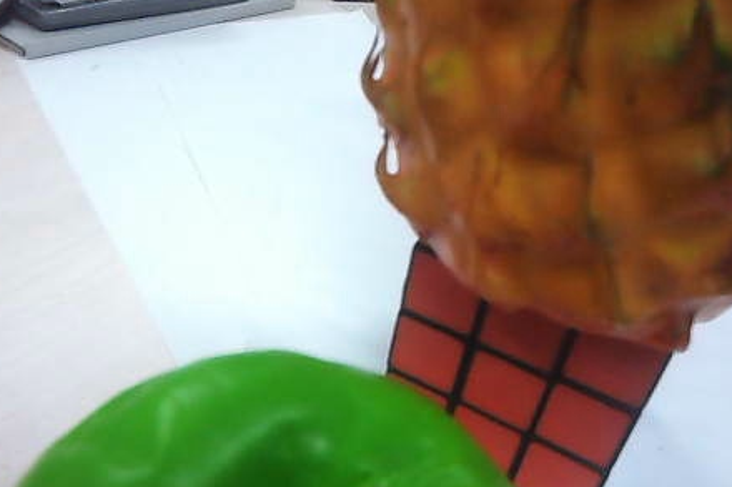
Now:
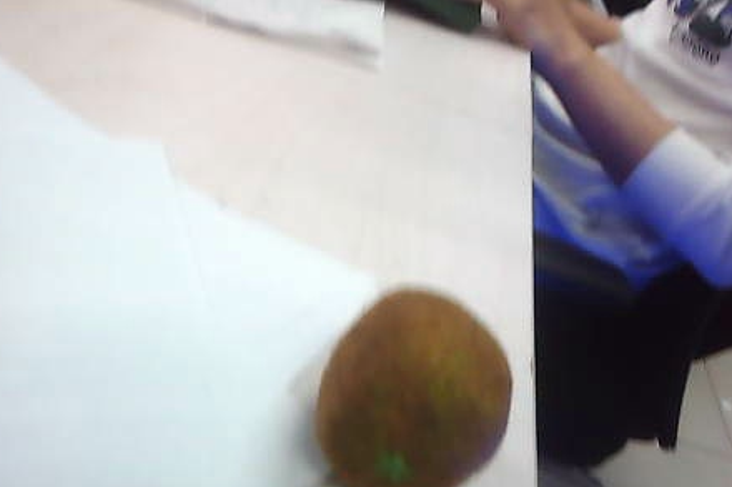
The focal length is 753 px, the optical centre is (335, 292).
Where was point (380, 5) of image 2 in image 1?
out of view
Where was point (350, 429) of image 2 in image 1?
out of view
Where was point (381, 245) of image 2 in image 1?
out of view
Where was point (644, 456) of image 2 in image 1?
out of view
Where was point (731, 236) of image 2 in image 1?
out of view
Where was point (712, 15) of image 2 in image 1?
out of view
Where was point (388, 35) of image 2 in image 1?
out of view
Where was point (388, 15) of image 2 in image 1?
out of view
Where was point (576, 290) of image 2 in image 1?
out of view
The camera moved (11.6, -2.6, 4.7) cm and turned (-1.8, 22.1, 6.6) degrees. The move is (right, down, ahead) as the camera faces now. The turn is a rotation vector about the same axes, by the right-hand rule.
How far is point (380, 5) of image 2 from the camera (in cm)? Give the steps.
Match in image 1: out of view, so can't triangulate
Estimated depth ≈ 69.6 cm
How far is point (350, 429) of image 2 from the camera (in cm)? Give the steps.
Match in image 1: out of view, so can't triangulate
Estimated depth ≈ 20.9 cm
